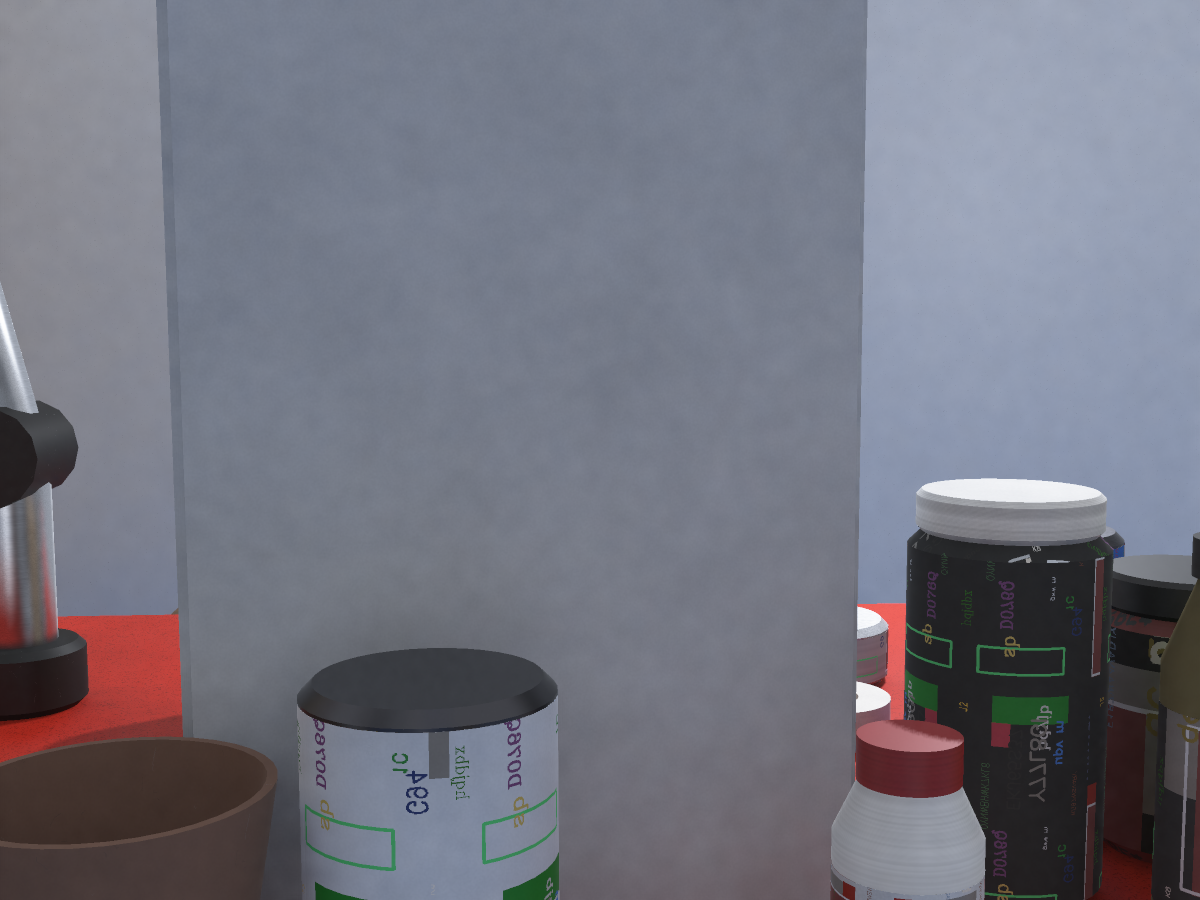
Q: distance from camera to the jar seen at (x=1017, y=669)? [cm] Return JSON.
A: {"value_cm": 48.6}
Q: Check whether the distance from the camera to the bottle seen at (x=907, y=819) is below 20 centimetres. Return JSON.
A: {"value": false}
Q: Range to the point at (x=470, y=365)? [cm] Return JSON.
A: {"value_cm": 45.6}
